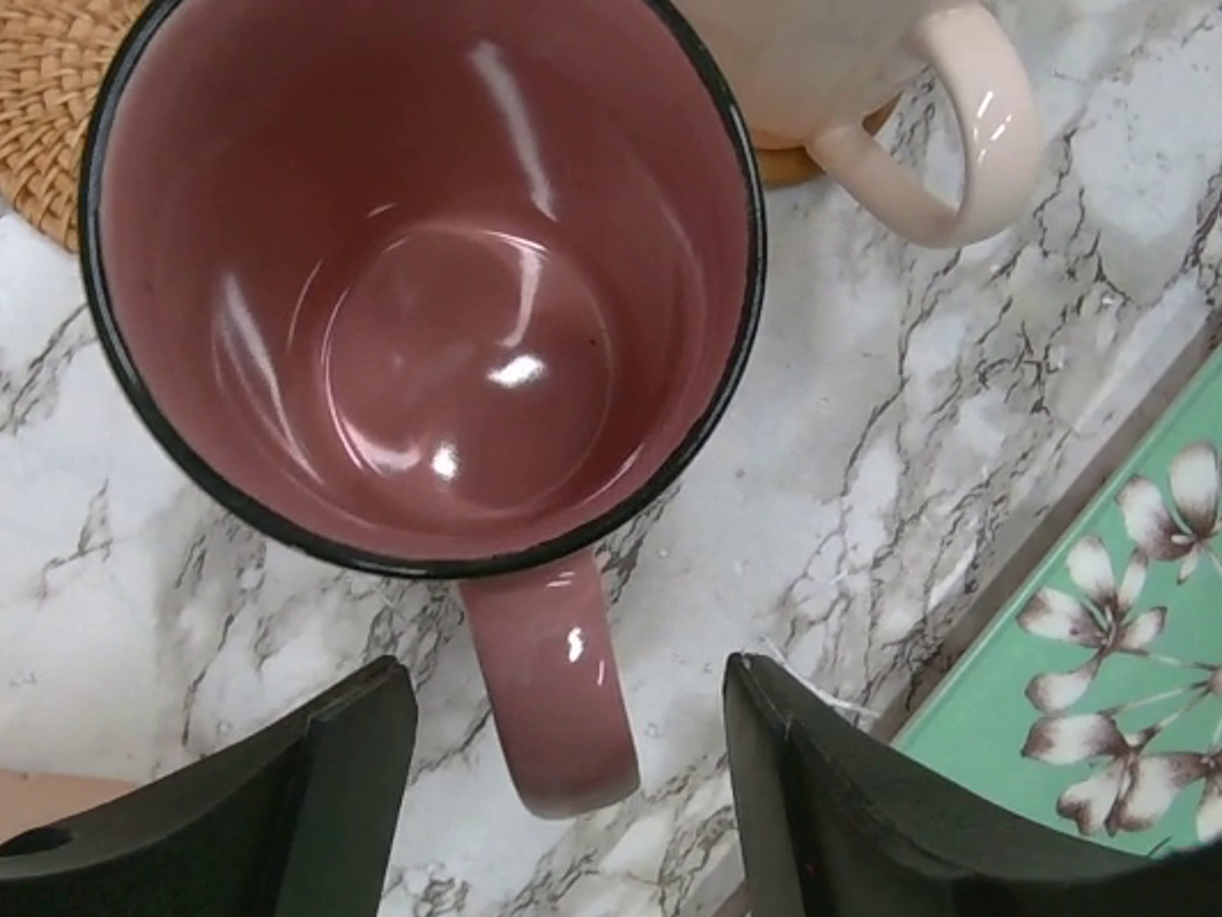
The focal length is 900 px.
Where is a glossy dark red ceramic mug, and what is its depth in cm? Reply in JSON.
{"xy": [426, 253], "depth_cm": 18.0}
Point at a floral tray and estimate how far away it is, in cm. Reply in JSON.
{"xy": [1145, 702], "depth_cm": 25.6}
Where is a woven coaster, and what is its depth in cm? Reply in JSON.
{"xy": [28, 58], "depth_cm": 21.9}
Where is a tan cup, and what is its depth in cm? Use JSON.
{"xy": [809, 67], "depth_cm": 18.1}
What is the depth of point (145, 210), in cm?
11.5
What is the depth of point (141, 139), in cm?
11.1
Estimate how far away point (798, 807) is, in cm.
9.5
